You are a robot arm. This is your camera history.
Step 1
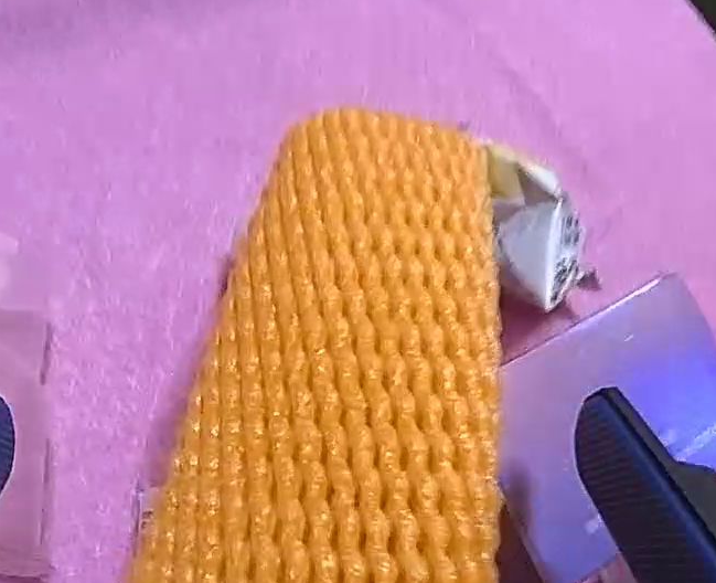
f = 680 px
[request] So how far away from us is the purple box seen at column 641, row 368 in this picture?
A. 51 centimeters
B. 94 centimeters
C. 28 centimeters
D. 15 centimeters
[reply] D. 15 centimeters
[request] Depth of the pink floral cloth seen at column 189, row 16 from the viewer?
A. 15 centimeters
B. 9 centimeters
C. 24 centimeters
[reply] C. 24 centimeters
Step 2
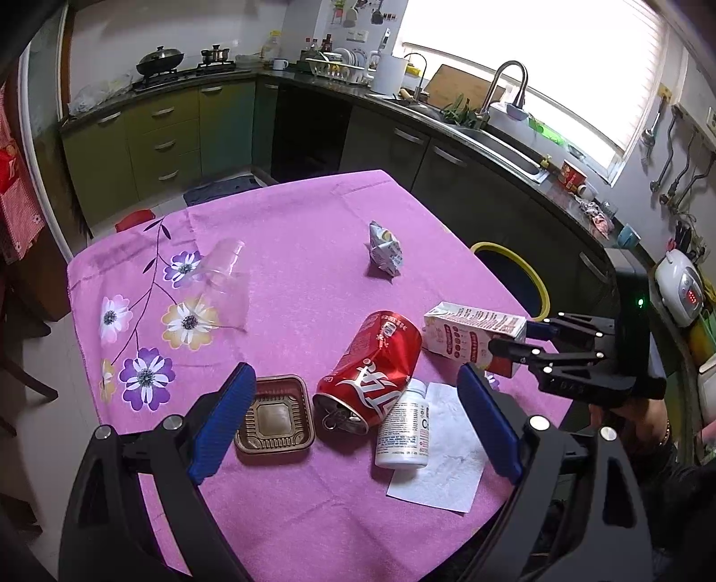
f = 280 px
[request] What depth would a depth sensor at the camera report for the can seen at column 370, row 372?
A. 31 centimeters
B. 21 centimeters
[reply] B. 21 centimeters
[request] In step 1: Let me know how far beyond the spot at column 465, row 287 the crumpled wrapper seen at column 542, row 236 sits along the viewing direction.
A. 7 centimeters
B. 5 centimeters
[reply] A. 7 centimeters
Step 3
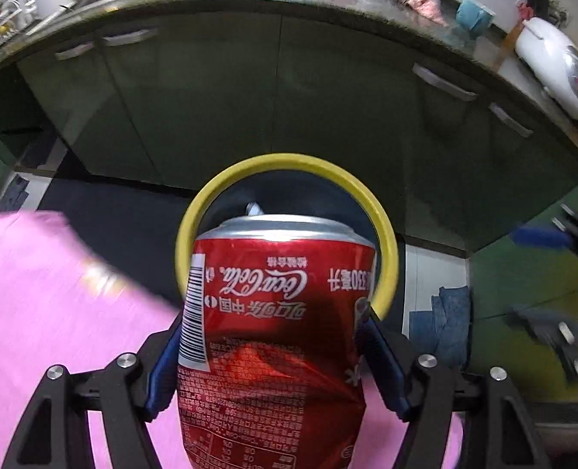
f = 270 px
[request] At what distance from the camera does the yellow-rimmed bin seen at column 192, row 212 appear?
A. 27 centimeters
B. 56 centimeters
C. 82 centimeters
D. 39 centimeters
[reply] A. 27 centimeters
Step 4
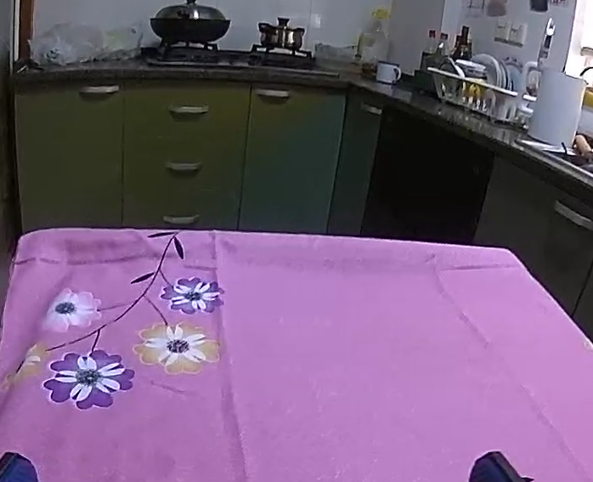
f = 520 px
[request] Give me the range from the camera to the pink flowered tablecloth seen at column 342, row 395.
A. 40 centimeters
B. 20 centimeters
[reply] A. 40 centimeters
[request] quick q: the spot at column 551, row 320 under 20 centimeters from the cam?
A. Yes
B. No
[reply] B. No
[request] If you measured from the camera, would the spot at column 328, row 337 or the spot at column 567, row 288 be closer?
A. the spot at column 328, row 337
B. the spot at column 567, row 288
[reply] A. the spot at column 328, row 337
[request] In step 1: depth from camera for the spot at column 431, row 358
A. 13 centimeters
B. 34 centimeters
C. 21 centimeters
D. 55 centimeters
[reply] A. 13 centimeters
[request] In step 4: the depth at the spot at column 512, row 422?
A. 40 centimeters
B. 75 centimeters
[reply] A. 40 centimeters
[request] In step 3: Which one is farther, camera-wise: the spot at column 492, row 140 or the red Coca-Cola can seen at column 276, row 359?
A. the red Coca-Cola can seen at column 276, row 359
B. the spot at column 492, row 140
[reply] B. the spot at column 492, row 140
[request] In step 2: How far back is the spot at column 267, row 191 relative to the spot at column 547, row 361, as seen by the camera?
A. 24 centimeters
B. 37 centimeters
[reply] A. 24 centimeters
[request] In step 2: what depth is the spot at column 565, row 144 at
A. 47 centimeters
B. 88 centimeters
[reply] B. 88 centimeters
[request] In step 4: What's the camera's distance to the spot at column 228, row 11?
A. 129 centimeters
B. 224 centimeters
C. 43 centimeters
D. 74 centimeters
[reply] B. 224 centimeters
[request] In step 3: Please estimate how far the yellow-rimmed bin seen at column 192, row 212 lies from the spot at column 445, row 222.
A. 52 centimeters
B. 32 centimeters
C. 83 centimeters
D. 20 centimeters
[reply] C. 83 centimeters
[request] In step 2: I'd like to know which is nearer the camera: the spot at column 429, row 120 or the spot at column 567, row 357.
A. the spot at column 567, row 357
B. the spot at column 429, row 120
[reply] A. the spot at column 567, row 357
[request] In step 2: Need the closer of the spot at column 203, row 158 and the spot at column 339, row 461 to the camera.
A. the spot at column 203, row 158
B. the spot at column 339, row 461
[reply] B. the spot at column 339, row 461
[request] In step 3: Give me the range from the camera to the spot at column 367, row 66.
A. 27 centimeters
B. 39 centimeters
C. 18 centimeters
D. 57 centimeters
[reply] B. 39 centimeters
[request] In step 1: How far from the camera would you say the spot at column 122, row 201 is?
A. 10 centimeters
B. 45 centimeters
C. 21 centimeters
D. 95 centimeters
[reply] C. 21 centimeters
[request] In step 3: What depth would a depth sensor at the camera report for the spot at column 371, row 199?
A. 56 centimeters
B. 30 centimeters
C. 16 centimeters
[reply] B. 30 centimeters
